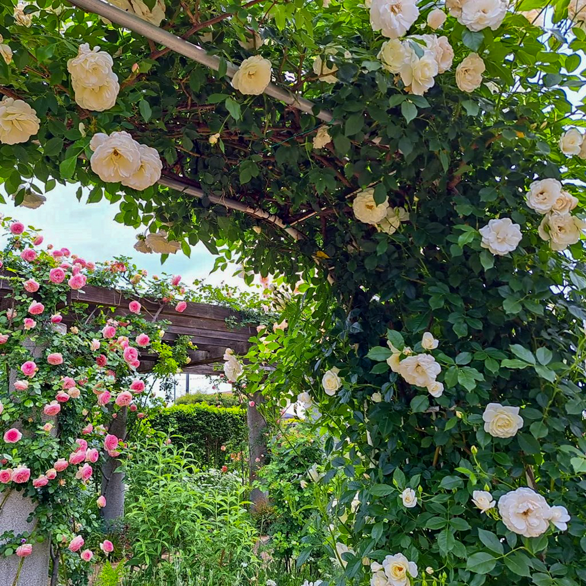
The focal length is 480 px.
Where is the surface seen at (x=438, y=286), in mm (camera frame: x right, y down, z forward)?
(315, -13, 1042)

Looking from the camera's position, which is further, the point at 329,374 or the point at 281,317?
the point at 281,317

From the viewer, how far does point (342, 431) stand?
4.24 ft

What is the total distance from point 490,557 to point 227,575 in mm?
2225

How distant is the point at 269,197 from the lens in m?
1.32

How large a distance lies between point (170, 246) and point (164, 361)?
10.8 ft

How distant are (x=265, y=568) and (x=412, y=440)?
241 centimetres

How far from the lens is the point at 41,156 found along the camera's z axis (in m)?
0.93

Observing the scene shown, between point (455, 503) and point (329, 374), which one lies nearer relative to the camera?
point (455, 503)

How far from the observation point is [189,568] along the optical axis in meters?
2.74

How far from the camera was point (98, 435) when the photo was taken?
3.24 metres

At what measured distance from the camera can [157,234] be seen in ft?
4.48

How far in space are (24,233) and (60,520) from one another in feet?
5.84

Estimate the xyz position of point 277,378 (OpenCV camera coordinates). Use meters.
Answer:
(-0.05, 0.27, 1.53)

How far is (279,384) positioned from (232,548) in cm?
178

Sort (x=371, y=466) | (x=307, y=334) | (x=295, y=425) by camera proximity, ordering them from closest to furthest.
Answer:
(x=371, y=466), (x=307, y=334), (x=295, y=425)

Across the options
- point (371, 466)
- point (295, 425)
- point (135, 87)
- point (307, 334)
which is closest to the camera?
point (135, 87)

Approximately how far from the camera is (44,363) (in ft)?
9.65

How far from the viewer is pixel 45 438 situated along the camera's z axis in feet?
9.09

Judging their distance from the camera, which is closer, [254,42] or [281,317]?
[254,42]

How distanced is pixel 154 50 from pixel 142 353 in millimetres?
3891

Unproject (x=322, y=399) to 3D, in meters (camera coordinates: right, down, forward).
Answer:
(0.08, 0.30, 1.34)

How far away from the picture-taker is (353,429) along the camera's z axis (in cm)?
123
